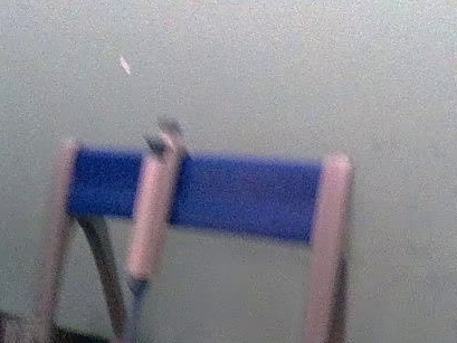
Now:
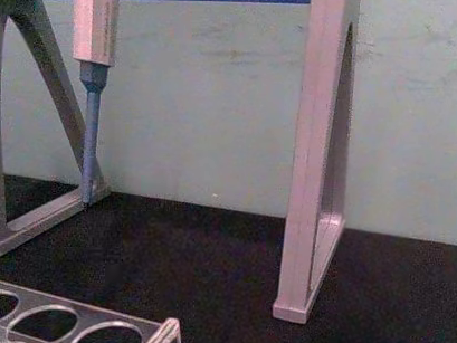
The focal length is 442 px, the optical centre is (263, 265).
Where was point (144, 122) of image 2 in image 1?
[173, 294]
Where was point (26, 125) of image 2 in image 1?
[72, 288]
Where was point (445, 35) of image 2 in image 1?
[422, 249]
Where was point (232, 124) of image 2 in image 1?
[248, 302]
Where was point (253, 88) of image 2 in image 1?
[266, 276]
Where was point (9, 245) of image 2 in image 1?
out of view
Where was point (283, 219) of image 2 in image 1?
out of view
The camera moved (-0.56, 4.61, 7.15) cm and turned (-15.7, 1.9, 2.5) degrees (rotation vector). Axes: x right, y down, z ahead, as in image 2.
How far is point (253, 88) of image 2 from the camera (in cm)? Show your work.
Match in image 1: (266, 276)
Lens distortion: small
Without the rotation = (266, 276) rotated by (15.7, -1.9, -2.5) degrees = (249, 153)
Disparity in y = 153 − 88 = 65 px
Pixels from centre = 153 − 265 = -112 px
Depth = (focal length × move down − pixels from centre × move ahead) ÷ disparity = (442 × 4.61 − (-112) × 7.15) ÷ 65 = (2037.62 − (-800.8)) ÷ 65 = 2838.42 ÷ 65 = 43.7 cm
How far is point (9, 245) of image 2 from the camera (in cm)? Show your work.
Match in image 1: out of view, so can't triangulate
Depth by eye ≈ 39.2 cm
